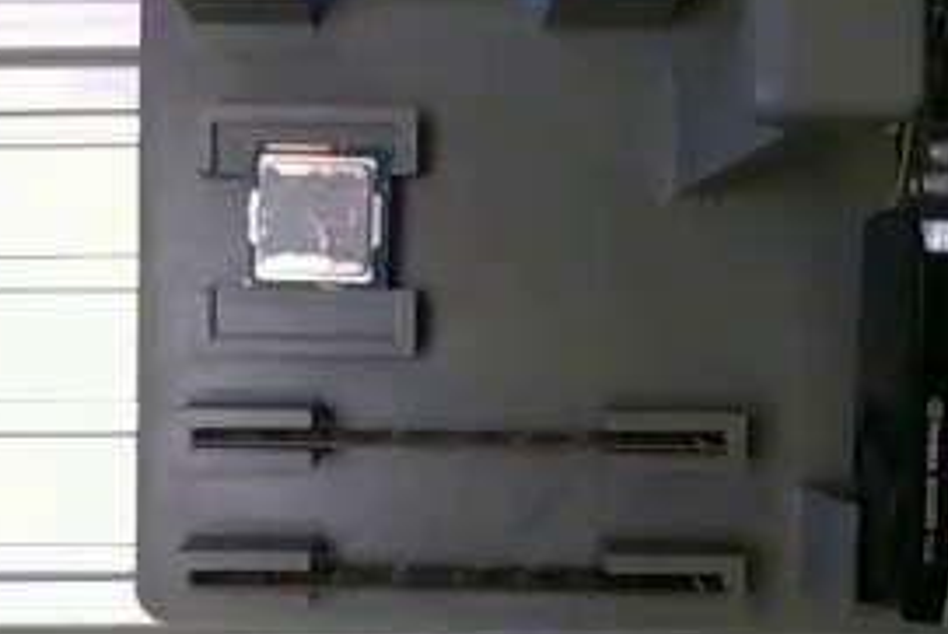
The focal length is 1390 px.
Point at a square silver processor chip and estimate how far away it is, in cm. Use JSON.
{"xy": [320, 197], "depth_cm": 35.6}
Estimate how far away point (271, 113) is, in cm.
35.8
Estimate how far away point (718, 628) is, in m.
0.37
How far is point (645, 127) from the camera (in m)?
0.37
